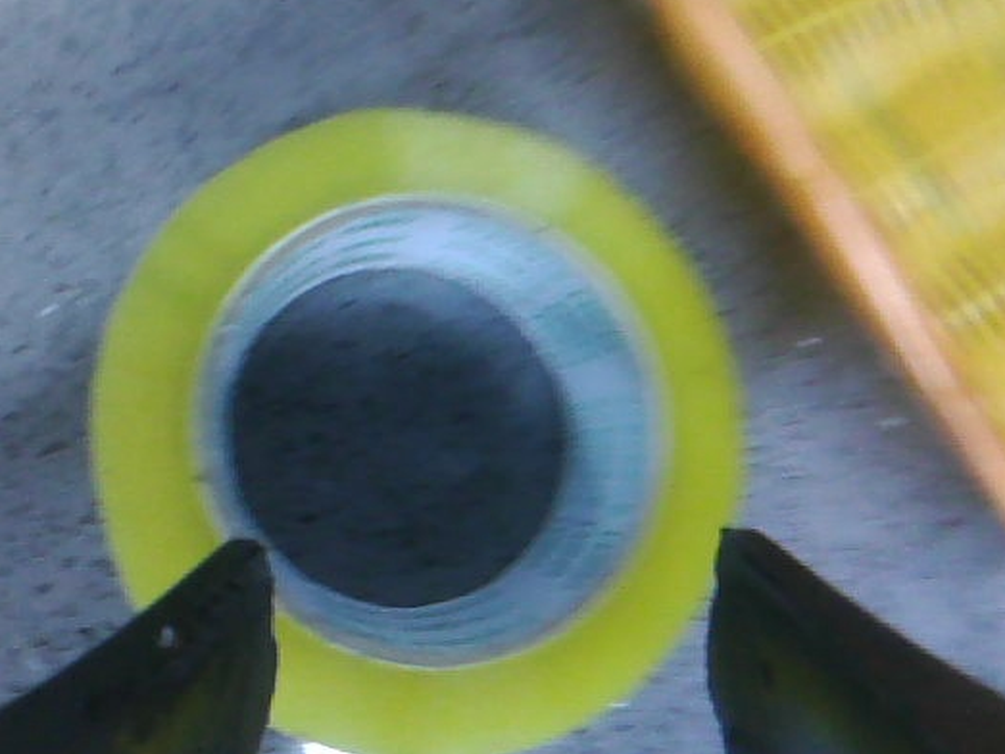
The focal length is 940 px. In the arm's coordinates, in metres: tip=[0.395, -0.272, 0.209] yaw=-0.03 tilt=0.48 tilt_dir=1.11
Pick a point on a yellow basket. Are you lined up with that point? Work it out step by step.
Yellow basket: pixel (986, 254)
Spot straight below the gripper: (391, 562)
Error right in the picture ≈ 0.137 m
Error up in the picture ≈ 0.074 m
Picture right, in the arm's axes = (cos(yaw), sin(yaw)) = (cos(-0.03), sin(-0.03)) = (1.000, -0.030)
Picture up, in the arm's axes = (-sin(yaw), cos(yaw)) = (0.030, 1.000)
Move = error right · picture right + error up · picture up = 0.137 · (1.000, -0.030) + 0.074 · (0.030, 1.000) = (0.139, 0.070) m
Target = tip + move = (0.395, -0.272) + (0.139, 0.070) = (0.534, -0.202) m
Length of the move = √(0.139² + 0.070²) = 0.156 m
Lined up (within 0.02 m)? 0.156 ≥ 0.02, so no
